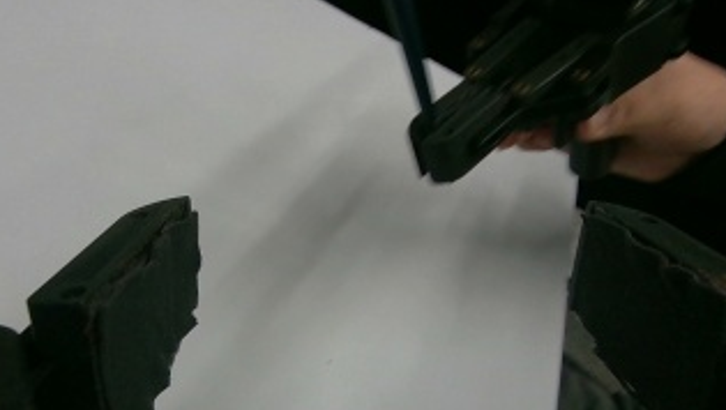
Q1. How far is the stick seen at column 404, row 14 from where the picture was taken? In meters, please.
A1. 0.171 m

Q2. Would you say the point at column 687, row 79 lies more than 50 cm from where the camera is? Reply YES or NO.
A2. NO

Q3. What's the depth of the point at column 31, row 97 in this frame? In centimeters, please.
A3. 29.4 cm

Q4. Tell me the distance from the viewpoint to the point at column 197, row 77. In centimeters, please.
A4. 36.6 cm

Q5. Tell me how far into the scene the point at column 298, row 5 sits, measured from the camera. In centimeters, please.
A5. 50.0 cm

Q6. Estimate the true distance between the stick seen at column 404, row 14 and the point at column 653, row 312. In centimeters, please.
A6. 12.7 cm

